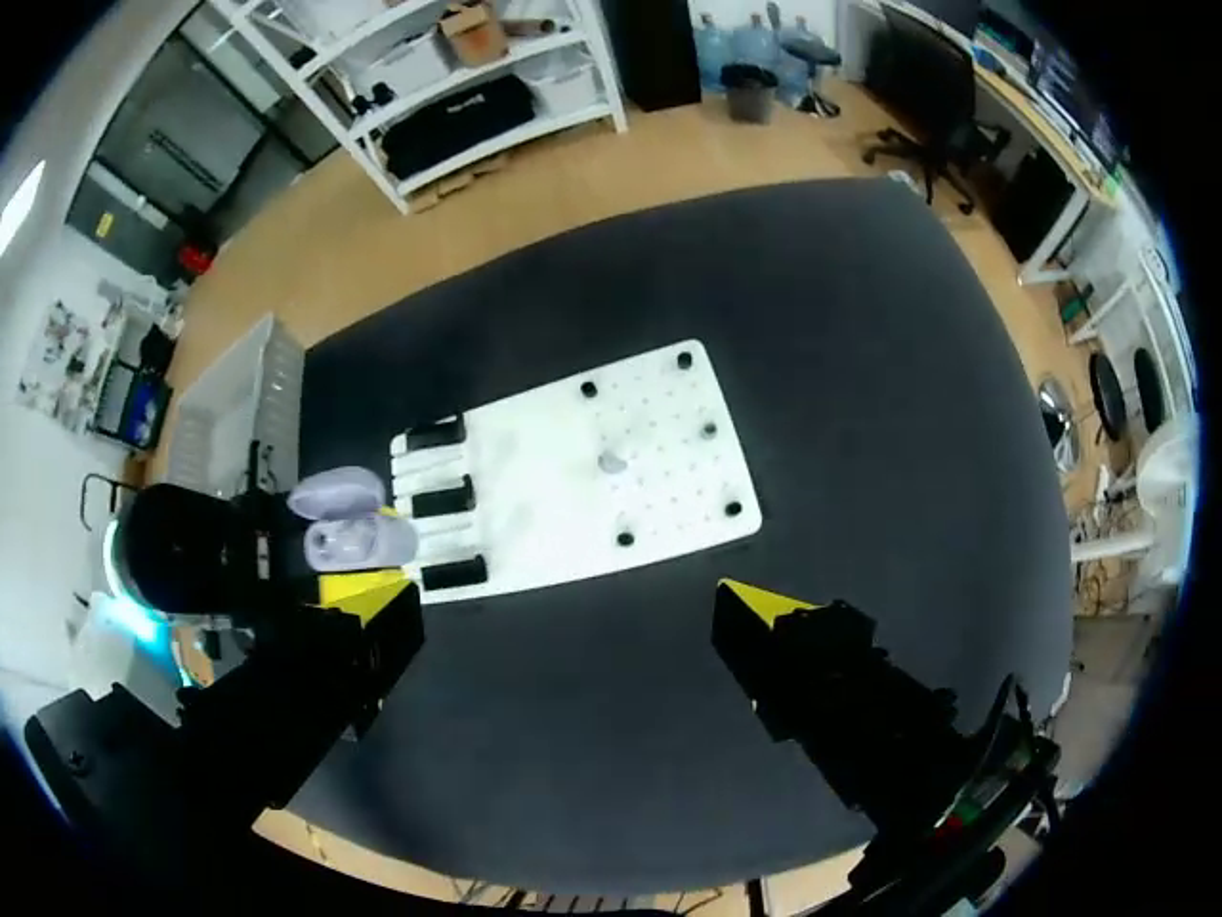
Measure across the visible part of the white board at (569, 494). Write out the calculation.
Real size ~ 15.9 cm
Edge pixels: (538, 389), (594, 576)
Size in pixels = sqrt((594 - 538)**2 + (576 - 389)**2) = 195 px
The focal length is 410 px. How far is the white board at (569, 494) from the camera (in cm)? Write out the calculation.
Depth = focal length * real size / size in pixels = 410 * 15.9 / 195 = 33.4 cm
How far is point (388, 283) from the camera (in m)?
1.536
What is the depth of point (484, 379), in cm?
36.3
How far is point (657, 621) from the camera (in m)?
0.274
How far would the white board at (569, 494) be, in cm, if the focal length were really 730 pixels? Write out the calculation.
Depth = focal length * real size / size in pixels = 730 * 15.9 / 195 = 59.5 cm
